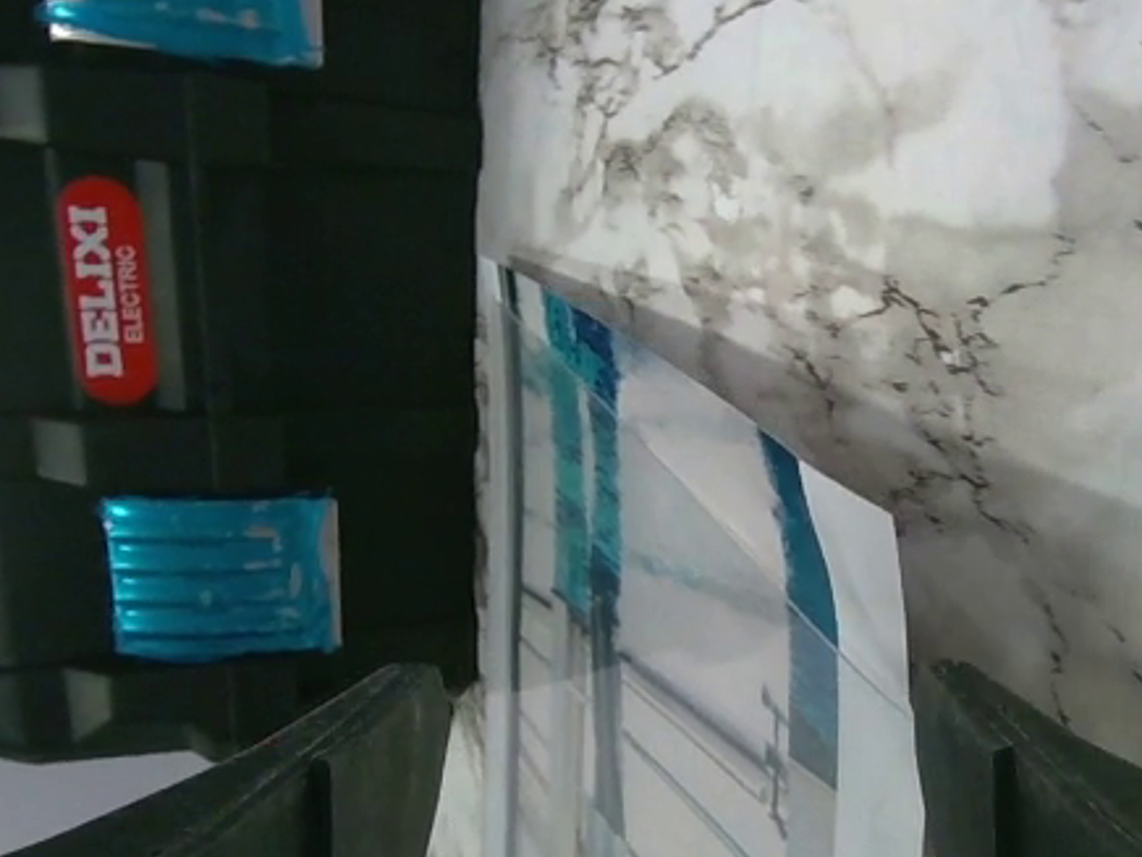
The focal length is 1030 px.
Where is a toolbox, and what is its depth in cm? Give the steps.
Location: (263, 224)
Opposite edges: (178, 61), (178, 748)
Size in the image = 748 - 61 = 687 px
True size: about 26.7 cm
Distance from the camera = focal length * true size / size in the image = 1030 * 26.7 / 687 = 40.0 cm
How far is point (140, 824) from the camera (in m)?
0.09
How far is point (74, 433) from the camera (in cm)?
36.8
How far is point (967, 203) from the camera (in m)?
0.17
